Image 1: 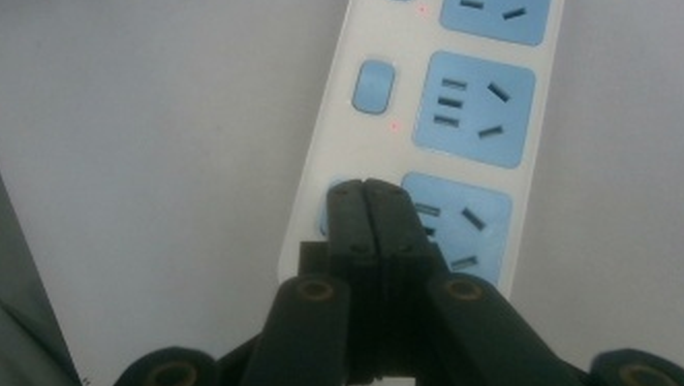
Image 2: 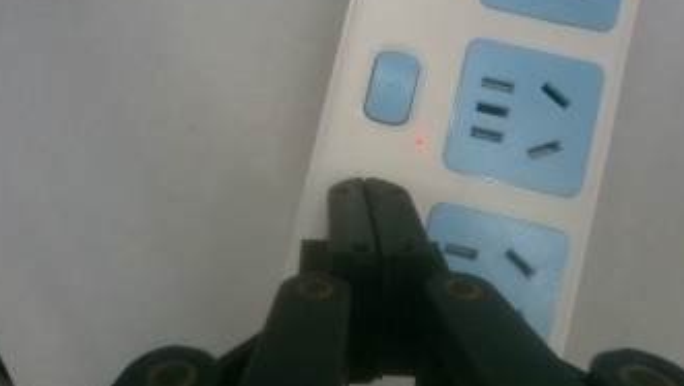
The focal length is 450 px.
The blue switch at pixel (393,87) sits four inches from the camera.
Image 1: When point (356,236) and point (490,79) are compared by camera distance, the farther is point (490,79).
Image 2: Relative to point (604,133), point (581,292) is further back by one inch.
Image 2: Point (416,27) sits four inches from the camera.
